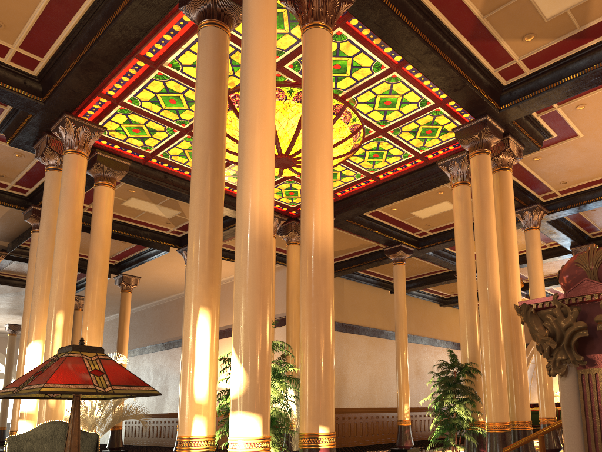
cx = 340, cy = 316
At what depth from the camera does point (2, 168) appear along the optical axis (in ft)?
34.4

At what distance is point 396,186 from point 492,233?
357 cm

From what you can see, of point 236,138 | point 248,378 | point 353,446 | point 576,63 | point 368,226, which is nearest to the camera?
point 248,378

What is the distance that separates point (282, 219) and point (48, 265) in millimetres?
5460

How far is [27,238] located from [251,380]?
1239 centimetres

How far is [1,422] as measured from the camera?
24515 millimetres

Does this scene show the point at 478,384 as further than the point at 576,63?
Yes

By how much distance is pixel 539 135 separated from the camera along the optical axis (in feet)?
31.3

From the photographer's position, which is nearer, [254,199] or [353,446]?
[254,199]

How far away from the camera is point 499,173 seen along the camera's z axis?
30.2ft

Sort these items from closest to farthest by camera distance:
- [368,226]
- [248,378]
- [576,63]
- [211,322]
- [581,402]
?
[581,402] → [248,378] → [211,322] → [576,63] → [368,226]

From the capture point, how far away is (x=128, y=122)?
8.93m

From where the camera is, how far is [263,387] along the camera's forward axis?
4.39 m

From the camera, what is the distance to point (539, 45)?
7.30 metres

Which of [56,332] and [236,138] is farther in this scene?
[236,138]

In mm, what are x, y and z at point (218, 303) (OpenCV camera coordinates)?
(-1247, -140, 5206)

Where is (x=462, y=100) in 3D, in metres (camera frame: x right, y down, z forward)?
(1.87, -3.40, 8.05)

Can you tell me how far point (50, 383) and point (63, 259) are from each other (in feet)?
25.3

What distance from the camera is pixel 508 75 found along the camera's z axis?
7.95 meters

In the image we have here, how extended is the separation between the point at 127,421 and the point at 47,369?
24.2m

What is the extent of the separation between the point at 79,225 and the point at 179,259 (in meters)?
8.99

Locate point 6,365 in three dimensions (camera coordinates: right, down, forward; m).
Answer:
(-16.38, 2.35, 25.03)

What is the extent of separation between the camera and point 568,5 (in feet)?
21.6
